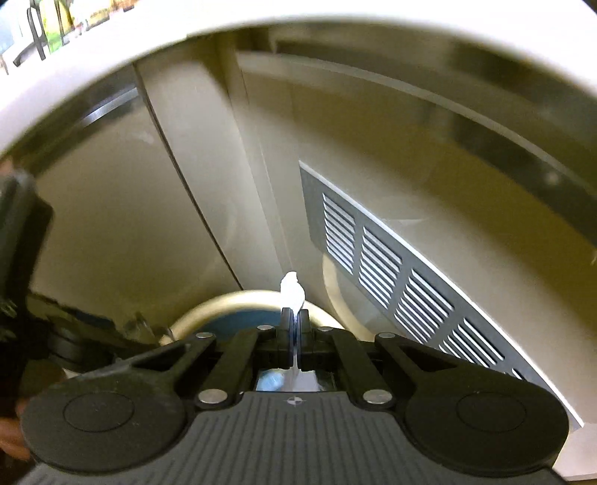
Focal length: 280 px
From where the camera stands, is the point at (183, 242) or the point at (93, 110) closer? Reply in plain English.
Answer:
The point at (93, 110).
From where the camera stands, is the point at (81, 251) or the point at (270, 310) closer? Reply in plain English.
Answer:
The point at (81, 251).
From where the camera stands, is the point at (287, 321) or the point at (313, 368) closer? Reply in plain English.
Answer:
The point at (313, 368).
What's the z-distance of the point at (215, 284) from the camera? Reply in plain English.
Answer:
Roughly 14.7 in from the viewpoint.
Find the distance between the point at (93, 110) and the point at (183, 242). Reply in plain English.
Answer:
Looks like 7.0 in.
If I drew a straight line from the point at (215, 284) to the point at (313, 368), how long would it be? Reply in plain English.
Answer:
Somewhere around 12.0 in.
